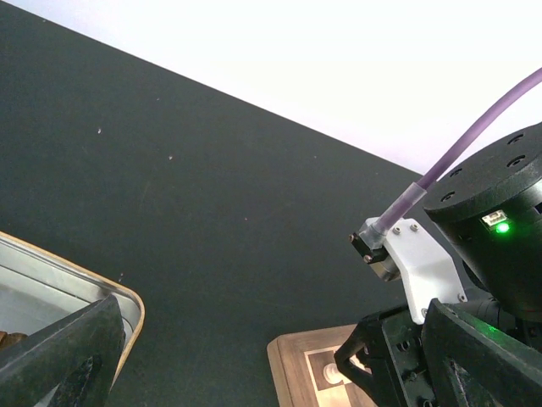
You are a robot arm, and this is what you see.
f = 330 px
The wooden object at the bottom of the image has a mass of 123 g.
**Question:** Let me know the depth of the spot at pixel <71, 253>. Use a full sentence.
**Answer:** The camera sees the spot at pixel <71, 253> at a depth of 29.2cm.

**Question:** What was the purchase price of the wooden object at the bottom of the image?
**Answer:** The photo cannot show this.

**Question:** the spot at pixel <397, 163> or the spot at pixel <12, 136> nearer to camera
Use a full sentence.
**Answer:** Of the spot at pixel <397, 163> and the spot at pixel <12, 136>, the one in front from the camera's view is the spot at pixel <12, 136>.

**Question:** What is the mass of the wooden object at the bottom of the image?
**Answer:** 123 g

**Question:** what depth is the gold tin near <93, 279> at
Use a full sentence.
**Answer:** Measured from the camera, the gold tin near <93, 279> is 24.2cm away.

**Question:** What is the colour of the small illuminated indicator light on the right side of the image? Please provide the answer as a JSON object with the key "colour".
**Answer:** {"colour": "green"}

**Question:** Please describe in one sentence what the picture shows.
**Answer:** The picture shows a dark tabletop with a metal container with a gold-toned rim on the left and a wooden object at the bottom, while black gripper parts and a device with a purple cable and a green light appear in the foreground.

